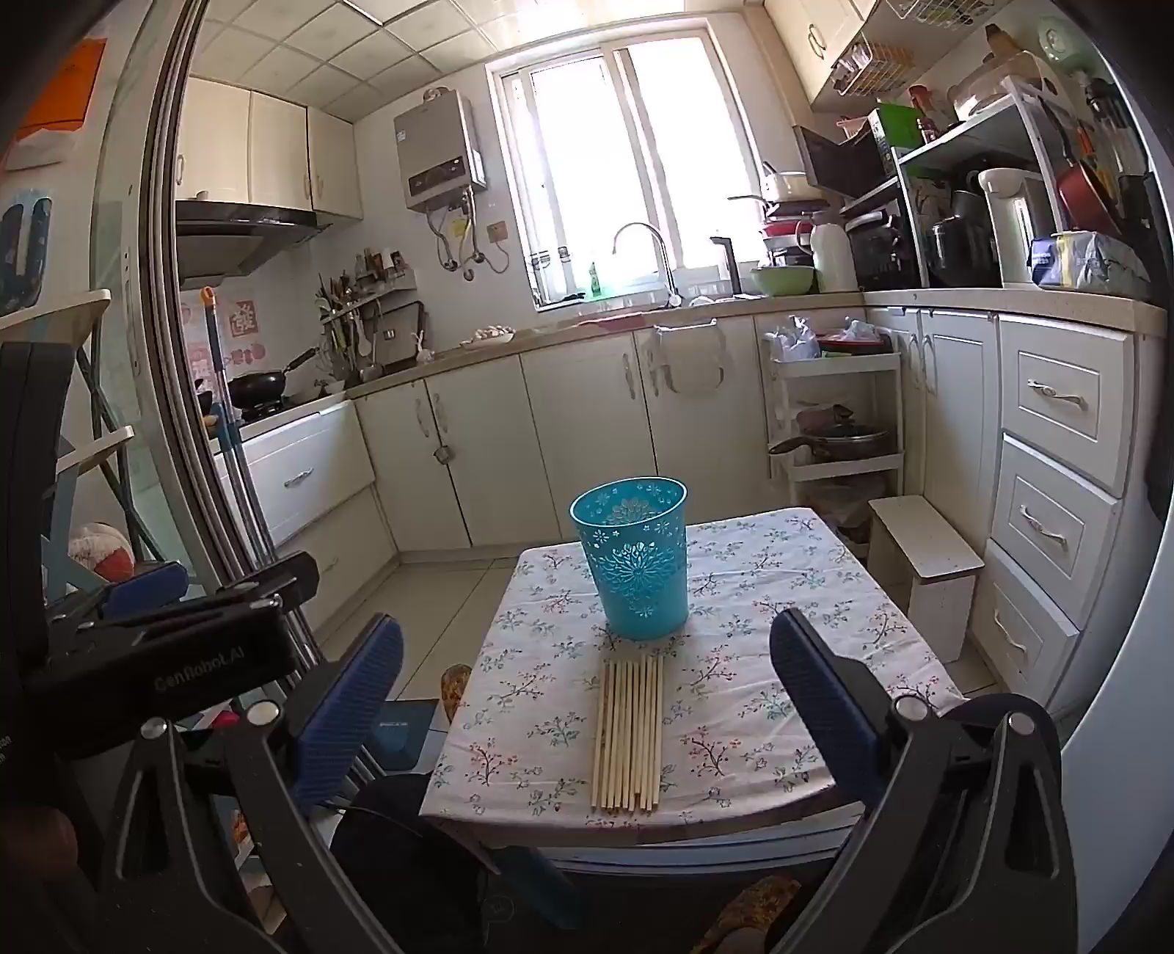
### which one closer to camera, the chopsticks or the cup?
The chopsticks.

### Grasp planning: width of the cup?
~11.0 cm.

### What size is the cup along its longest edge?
~19.6 cm.

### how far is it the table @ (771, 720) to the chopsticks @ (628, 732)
~13.1 cm.

